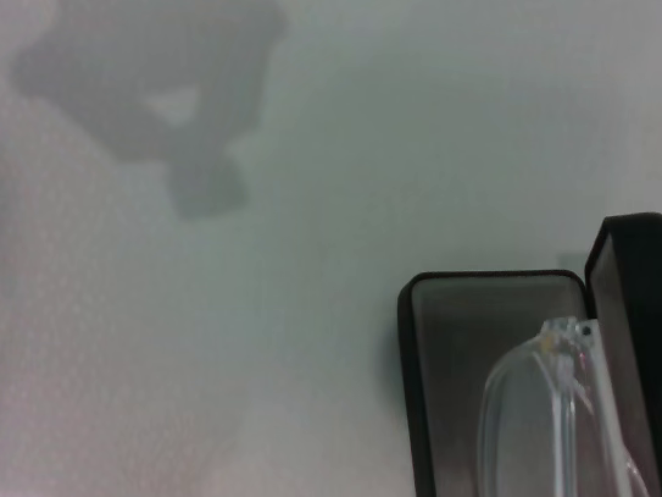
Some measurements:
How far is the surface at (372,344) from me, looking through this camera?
That's 25.4 centimetres.
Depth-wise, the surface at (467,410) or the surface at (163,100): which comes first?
The surface at (467,410), I think.
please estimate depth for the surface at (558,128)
It's about 29.8 centimetres away.
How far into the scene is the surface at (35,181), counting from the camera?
I'd say 25.3 centimetres.
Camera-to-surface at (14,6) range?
27.0 centimetres or so.
